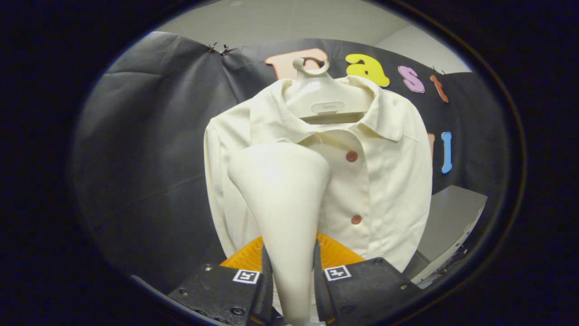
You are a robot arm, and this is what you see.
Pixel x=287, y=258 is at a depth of 0.087 m.
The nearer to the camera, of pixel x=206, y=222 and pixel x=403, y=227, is pixel x=403, y=227.
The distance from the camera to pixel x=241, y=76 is 0.522 m.
